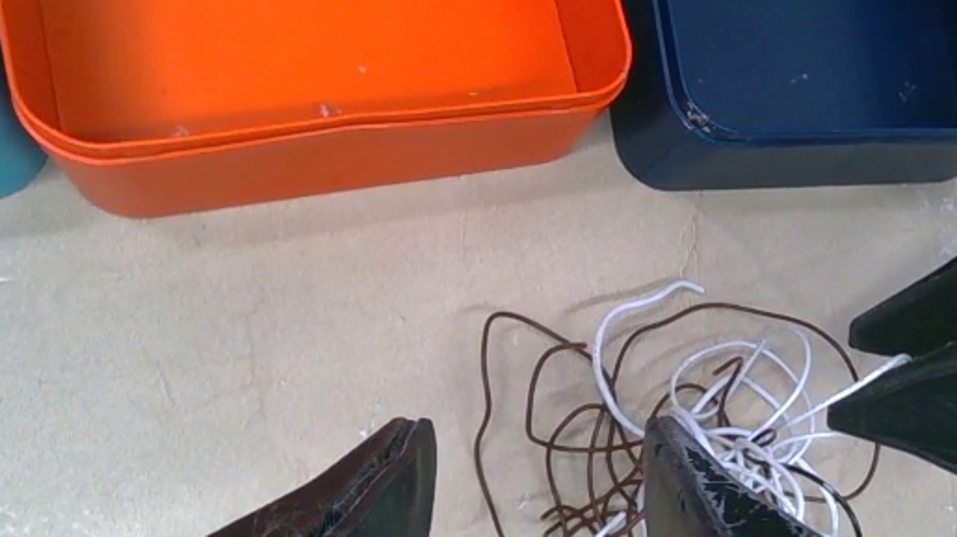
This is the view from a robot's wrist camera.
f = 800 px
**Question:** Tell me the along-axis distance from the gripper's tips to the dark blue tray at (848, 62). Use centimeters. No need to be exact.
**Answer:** 25 centimeters ahead.

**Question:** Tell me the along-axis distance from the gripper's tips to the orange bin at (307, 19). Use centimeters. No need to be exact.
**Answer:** 19 centimeters ahead.

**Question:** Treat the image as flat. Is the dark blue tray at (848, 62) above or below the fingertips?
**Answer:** In the image, the dark blue tray at (848, 62) is above the fingertips.

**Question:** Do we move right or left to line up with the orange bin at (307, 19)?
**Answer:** Left, as far as I can tell.

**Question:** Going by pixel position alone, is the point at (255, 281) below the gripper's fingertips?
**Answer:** No.

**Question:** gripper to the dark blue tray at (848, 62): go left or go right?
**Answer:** Hmm, right.

